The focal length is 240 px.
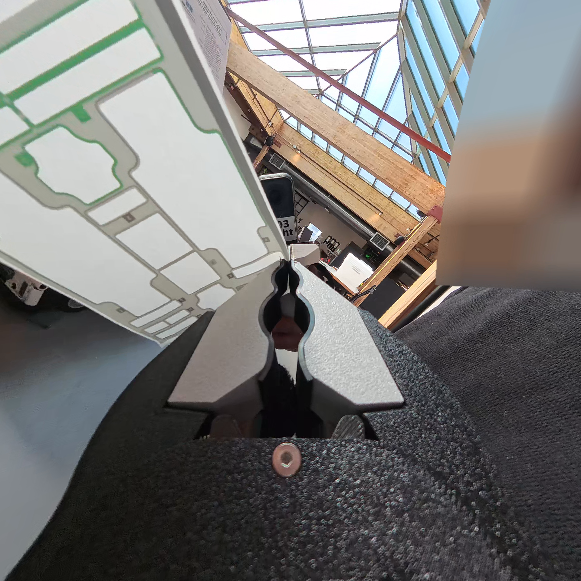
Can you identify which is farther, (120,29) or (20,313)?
(20,313)

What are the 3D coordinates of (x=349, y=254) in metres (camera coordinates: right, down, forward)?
(1.059, -0.651, 4.386)

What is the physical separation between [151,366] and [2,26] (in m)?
0.09

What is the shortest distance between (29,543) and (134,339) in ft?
0.52

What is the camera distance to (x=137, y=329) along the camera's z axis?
0.15 m

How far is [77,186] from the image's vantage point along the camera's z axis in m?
0.09

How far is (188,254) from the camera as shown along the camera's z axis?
122 millimetres

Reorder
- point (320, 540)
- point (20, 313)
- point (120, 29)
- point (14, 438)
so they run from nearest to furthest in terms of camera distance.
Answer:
point (320, 540)
point (120, 29)
point (14, 438)
point (20, 313)

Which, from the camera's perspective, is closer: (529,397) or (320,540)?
(320,540)

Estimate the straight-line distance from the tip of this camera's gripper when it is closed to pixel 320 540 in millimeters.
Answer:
126

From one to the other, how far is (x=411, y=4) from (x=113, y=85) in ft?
26.23

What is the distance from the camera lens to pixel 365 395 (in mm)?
66

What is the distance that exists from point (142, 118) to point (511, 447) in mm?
237

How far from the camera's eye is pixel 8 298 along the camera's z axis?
0.20m

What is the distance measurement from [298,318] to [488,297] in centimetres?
22.9

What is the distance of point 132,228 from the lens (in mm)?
103

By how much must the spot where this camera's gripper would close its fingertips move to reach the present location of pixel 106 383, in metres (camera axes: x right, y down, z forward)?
(-0.153, 0.092, 0.050)

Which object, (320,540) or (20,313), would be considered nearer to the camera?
(320,540)

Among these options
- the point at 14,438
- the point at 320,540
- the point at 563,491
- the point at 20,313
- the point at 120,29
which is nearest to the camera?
the point at 320,540

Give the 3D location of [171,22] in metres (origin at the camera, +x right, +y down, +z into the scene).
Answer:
(-0.032, -0.072, 0.066)

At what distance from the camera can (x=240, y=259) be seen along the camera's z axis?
5.33 inches

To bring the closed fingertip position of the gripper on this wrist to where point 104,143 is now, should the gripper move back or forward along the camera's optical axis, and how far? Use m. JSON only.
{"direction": "back", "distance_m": 0.071}

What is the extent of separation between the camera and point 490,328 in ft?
0.68

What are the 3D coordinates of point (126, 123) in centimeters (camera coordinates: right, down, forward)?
(-5.4, -5.5, 8.0)

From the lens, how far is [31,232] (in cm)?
8.9

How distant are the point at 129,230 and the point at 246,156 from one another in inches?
2.30

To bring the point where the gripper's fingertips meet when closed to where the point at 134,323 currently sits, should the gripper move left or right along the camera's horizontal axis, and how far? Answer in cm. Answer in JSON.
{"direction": "left", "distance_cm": 9.0}
